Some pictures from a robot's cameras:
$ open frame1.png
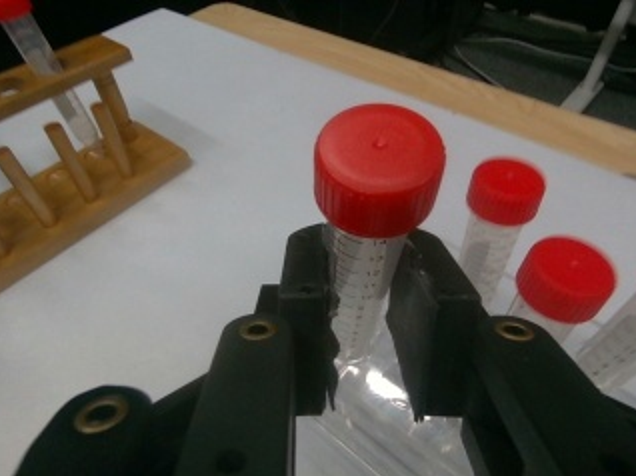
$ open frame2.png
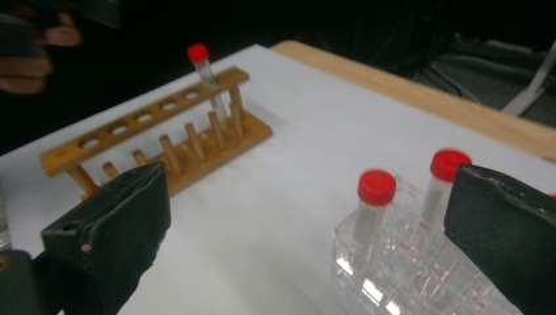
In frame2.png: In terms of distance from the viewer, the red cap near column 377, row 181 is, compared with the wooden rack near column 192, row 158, closer.
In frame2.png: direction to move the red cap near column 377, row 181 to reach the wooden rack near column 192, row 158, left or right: left
